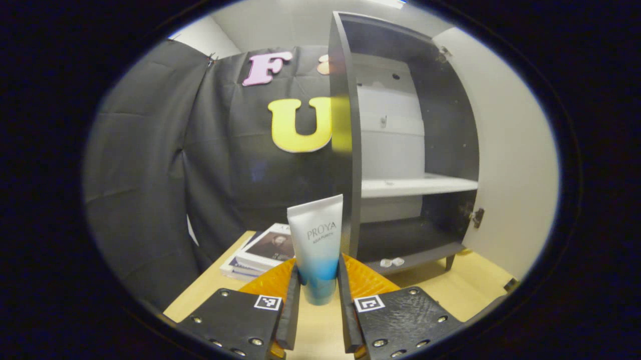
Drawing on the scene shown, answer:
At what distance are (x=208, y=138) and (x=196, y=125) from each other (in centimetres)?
16.0

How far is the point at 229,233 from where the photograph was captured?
76.3 centimetres

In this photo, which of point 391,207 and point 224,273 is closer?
point 224,273

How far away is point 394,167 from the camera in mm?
542

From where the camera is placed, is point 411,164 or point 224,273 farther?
point 411,164

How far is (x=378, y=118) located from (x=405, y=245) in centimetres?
49.0

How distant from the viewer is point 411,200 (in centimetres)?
53.2

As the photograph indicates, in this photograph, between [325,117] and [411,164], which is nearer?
[411,164]

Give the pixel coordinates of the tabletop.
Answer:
[320, 325]

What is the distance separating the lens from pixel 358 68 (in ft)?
1.62

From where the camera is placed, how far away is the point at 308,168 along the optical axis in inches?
30.55

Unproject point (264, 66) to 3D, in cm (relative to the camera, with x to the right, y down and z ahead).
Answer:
(-35.4, -83.6, 71.4)

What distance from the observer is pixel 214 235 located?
2.458ft

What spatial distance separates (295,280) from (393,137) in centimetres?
59.3

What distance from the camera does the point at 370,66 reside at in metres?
0.49

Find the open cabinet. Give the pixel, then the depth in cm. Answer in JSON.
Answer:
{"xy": [400, 150], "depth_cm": 53.8}

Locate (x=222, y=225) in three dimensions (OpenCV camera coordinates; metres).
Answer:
(-0.549, 0.274, 0.750)

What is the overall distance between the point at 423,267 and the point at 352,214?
0.41 m

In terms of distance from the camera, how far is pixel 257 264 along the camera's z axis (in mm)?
363
